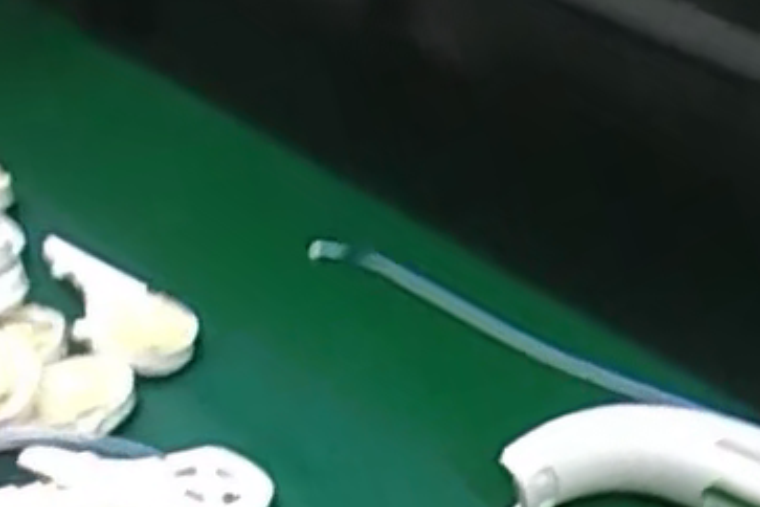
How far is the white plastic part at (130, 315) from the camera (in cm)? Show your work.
Endpoints: (42, 255), (199, 340)
Actual size ≈ 8.1 cm
Size in pixels = sqrt((199 - 42)^2 + (340 - 255)^2) = 179 px
Focal length ≈ 1320 px
Depth = focal length * actual size / size in pixels = 1320 * 8.1 / 179 = 59.7 cm
